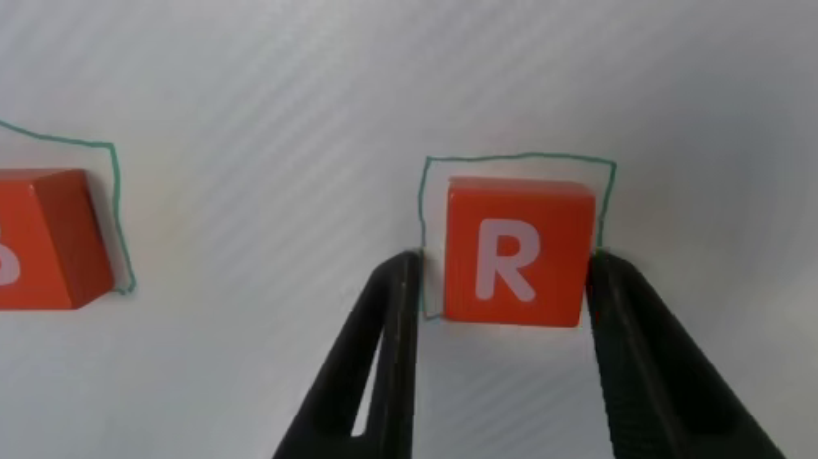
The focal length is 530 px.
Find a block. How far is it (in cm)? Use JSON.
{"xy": [28, 260], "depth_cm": 11.0}
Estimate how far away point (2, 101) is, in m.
0.112
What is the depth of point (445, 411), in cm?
13.8
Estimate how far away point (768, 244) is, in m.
0.120
